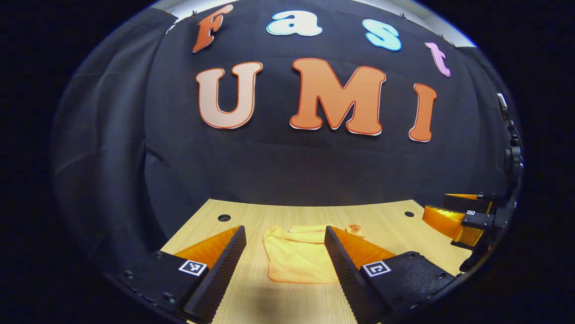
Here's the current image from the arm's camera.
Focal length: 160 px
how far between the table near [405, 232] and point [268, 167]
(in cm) 66.8 centimeters
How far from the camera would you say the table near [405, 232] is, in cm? 44.9 centimeters
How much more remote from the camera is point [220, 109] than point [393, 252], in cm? 21.9 centimeters
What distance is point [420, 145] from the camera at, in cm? 59.7 centimeters
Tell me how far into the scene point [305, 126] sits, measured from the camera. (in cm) 60.2 centimeters
